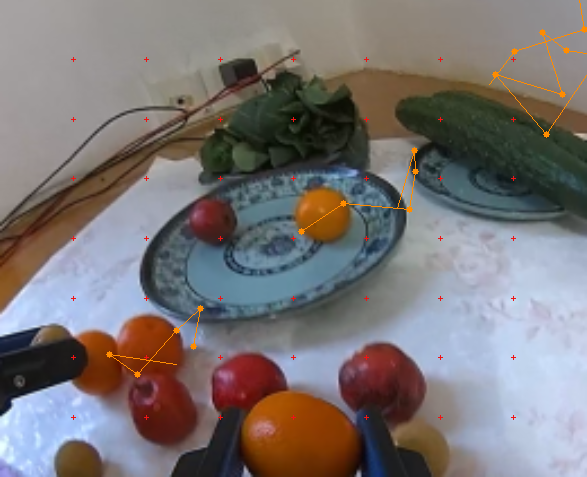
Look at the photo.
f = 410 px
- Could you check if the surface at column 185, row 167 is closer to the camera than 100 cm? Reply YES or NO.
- YES
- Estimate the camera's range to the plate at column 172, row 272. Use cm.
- 26.2 cm, roughly.
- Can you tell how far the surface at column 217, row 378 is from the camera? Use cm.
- Approximately 15.7 cm.
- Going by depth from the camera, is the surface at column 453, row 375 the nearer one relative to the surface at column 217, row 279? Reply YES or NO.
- YES
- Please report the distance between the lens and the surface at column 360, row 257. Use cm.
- Roughly 23.4 cm.
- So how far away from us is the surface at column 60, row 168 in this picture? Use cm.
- Close to 53.7 cm.
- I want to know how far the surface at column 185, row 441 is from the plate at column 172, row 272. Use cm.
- My estimate is 12.7 cm.
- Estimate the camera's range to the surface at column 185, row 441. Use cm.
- About 16.0 cm from the camera.
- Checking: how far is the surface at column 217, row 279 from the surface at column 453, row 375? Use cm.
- I'd say 15.3 cm.
